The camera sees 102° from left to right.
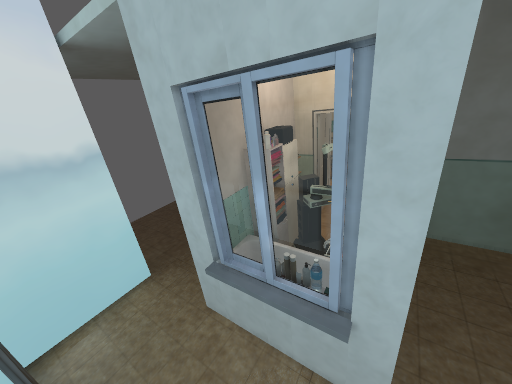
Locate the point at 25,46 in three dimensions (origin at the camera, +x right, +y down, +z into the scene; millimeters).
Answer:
(-2157, -1362, 1943)

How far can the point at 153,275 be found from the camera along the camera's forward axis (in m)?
3.281

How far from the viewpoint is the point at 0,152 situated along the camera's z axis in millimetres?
1900

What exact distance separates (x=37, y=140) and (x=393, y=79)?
301.3 centimetres

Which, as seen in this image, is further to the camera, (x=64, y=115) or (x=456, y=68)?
(x=64, y=115)

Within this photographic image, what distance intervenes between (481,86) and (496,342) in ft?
8.892

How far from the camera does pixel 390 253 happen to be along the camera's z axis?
1082 mm

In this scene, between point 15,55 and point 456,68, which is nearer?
point 456,68

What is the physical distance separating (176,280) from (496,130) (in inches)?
182.09

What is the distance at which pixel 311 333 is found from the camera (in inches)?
66.76

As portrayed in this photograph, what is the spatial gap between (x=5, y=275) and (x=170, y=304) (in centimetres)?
163.8

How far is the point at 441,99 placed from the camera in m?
0.760

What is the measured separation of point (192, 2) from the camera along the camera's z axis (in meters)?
1.157

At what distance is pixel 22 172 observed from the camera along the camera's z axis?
2.027m

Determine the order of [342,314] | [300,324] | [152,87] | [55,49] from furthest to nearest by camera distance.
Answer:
[55,49] > [300,324] > [152,87] > [342,314]

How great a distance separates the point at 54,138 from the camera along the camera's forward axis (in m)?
2.184

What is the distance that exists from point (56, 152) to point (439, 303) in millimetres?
4509

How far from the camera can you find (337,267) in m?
1.314

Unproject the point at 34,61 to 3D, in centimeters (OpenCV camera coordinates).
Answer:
(-213.5, -125.8, 200.1)

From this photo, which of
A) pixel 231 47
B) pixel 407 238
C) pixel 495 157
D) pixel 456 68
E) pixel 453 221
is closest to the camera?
pixel 456 68

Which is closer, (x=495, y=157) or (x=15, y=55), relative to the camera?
(x=15, y=55)

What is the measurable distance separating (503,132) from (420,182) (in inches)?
111.01

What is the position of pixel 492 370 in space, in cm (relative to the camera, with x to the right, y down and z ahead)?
(199.5, 150.5, 175.1)
